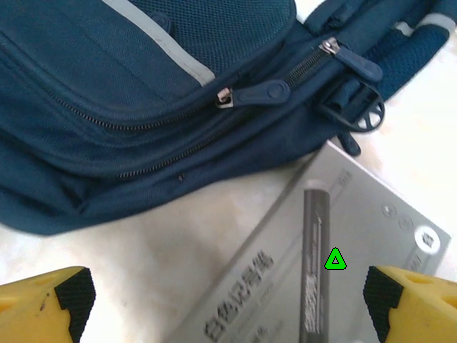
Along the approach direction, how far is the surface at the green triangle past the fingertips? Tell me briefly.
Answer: Looks like 36 mm.
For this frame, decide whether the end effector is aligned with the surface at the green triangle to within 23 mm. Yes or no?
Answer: no
